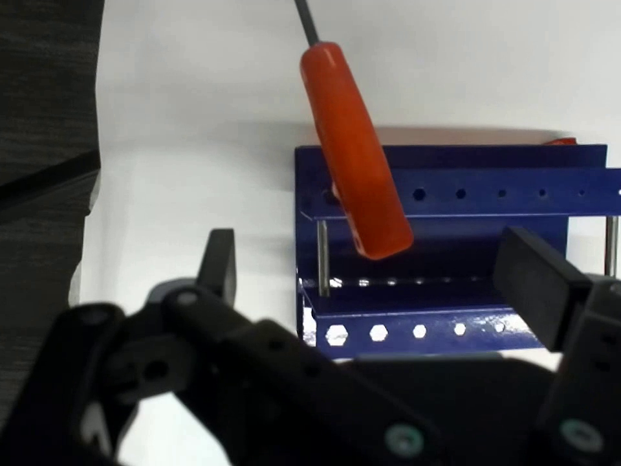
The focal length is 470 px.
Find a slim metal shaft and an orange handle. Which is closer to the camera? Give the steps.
Slim metal shaft: at (323, 250), depth ~ 27.7 cm
Orange handle: at (351, 147), depth ~ 18.0 cm
Depths: 18.0 < 27.7
Closer: orange handle
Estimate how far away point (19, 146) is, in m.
0.99
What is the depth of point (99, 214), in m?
0.31
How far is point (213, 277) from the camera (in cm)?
12.3
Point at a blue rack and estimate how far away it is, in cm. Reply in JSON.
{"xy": [411, 303], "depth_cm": 27.1}
